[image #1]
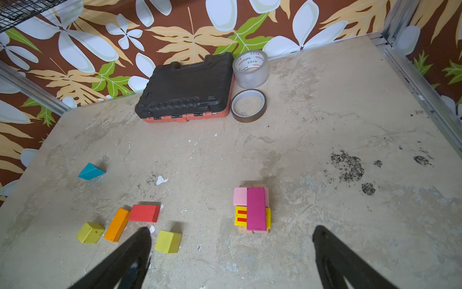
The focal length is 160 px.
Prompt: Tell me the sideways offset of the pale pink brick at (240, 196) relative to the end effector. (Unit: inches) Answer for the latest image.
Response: 0.7 inches right.

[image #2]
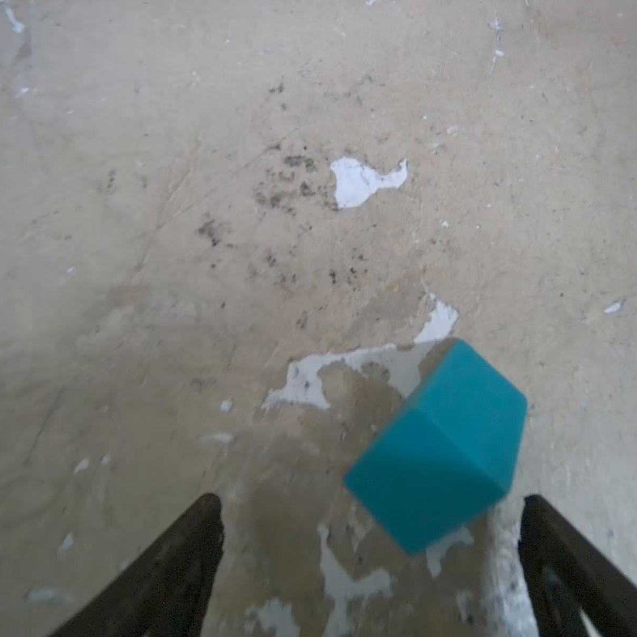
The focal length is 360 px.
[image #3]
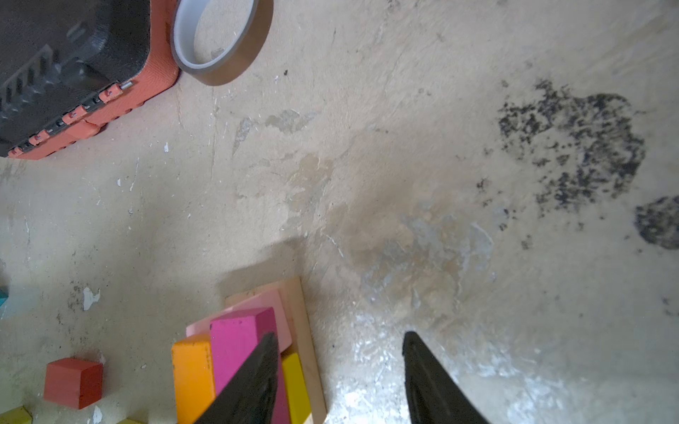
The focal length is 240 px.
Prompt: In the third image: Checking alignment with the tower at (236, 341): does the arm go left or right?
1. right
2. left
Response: 2

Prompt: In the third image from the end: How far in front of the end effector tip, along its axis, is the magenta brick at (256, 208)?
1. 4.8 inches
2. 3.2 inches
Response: 1

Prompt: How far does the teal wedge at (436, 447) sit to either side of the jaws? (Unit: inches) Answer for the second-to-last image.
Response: 0.7 inches right.

